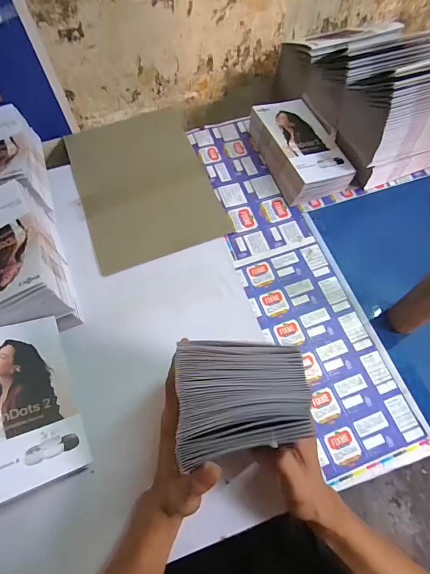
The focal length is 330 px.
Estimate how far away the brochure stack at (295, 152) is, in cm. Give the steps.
Edges: (272, 103), (326, 195)
Actual size ≈ 17.7 cm
Size in pixels = √((326 − 272)² + (195 − 103)²) = 107 px
Depth = focal length × actual size ÷ size in pixels = 330 × 17.7 ÷ 107 = 54.6 cm
